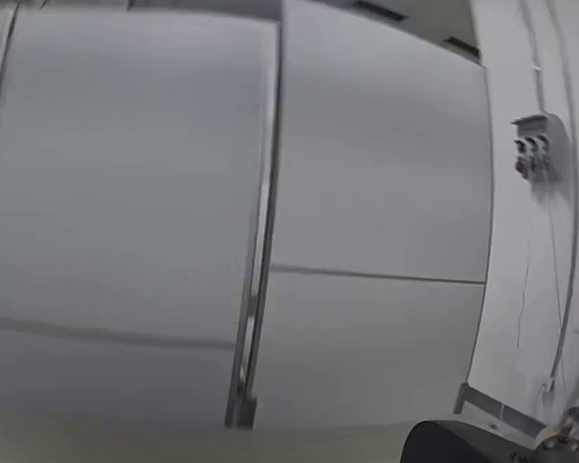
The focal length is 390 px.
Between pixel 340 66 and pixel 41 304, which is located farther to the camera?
pixel 340 66

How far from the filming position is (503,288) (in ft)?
6.497

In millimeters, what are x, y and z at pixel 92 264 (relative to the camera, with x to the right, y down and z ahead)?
(-650, 113, 1164)

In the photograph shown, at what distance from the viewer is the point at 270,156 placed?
1357 mm

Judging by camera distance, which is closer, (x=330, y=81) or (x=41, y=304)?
(x=41, y=304)

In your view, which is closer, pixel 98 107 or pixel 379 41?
pixel 98 107

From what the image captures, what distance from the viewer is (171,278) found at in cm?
126.1

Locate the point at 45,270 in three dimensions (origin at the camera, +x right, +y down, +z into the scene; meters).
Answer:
(-0.808, 0.135, 1.107)

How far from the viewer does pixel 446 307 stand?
66.10 inches

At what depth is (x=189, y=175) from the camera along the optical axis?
4.138ft

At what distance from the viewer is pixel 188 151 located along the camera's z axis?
1.256m

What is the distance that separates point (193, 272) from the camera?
50.62 inches

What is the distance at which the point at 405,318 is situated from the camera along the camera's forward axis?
1.596m

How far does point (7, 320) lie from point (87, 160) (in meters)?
0.641

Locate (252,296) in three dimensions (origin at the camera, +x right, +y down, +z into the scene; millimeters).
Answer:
(-128, 230, 1365)

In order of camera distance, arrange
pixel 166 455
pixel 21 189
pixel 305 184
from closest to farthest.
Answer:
pixel 166 455
pixel 21 189
pixel 305 184

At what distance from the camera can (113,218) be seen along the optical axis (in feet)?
3.872

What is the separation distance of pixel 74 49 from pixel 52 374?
117.9cm

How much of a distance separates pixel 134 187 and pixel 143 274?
0.978ft

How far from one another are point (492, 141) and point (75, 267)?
6.322 feet

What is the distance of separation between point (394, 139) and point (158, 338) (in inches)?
46.61

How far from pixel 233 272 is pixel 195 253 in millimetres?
151

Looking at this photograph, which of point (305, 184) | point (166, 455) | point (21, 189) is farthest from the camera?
point (305, 184)
